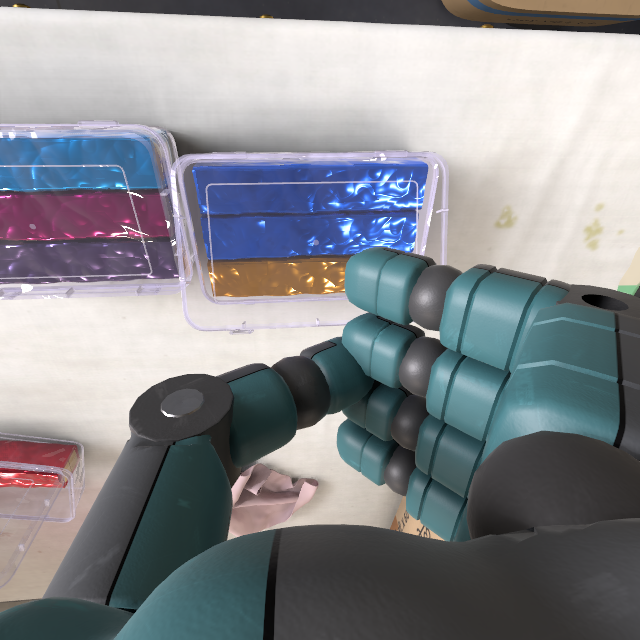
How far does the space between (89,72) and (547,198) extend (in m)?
0.346

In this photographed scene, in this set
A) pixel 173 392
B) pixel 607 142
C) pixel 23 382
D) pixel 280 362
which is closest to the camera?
pixel 173 392

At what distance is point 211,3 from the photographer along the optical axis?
76.6 cm

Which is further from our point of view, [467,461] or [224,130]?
[224,130]

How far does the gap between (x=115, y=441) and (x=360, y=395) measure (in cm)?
39.2

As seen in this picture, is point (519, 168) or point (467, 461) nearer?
point (467, 461)

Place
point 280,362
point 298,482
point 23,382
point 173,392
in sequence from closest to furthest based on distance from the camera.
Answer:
point 173,392, point 280,362, point 23,382, point 298,482

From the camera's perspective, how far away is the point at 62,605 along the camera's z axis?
45mm

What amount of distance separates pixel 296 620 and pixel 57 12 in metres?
0.314

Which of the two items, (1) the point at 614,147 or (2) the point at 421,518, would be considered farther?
(1) the point at 614,147

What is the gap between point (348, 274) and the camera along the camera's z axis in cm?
13.1

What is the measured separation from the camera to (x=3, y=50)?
21.4cm

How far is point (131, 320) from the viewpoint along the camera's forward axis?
328 millimetres

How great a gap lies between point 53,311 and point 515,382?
14.65 inches

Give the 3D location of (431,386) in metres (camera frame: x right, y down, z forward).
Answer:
(0.038, 0.023, 0.121)

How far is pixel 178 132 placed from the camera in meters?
0.246

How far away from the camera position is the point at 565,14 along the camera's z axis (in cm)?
69.1

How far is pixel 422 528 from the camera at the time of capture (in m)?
0.466

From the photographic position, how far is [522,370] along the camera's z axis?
0.065 meters

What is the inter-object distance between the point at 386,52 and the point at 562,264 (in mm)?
243

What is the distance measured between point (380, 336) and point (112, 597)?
102 millimetres

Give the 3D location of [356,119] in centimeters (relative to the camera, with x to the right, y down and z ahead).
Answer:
(2.6, -14.2, 25.1)

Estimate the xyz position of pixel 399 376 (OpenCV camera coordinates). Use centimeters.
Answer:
(3.0, 2.1, 13.2)
